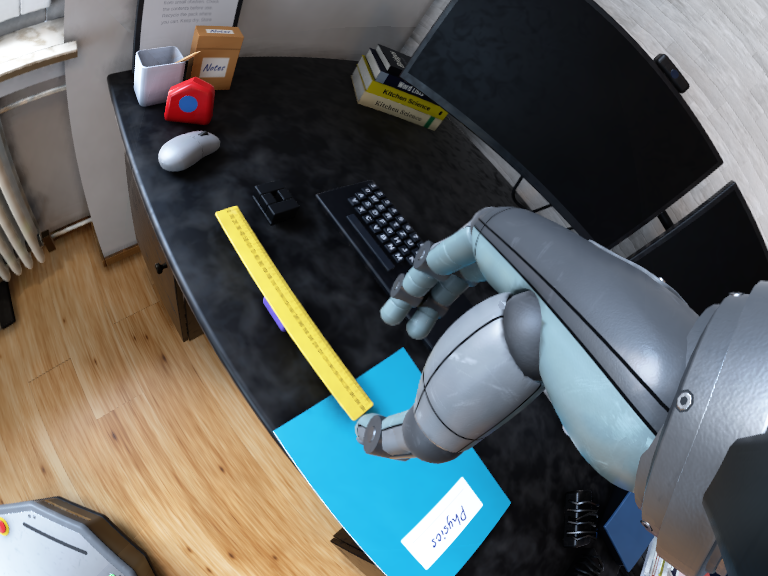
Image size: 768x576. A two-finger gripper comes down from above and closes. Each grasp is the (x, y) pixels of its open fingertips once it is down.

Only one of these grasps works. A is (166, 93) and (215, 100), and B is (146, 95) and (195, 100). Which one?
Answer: A

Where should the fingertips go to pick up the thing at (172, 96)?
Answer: [[166, 93], [215, 100]]

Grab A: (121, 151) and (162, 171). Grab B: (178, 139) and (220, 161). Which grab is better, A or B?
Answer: B

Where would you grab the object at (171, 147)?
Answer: [[153, 153], [196, 175]]

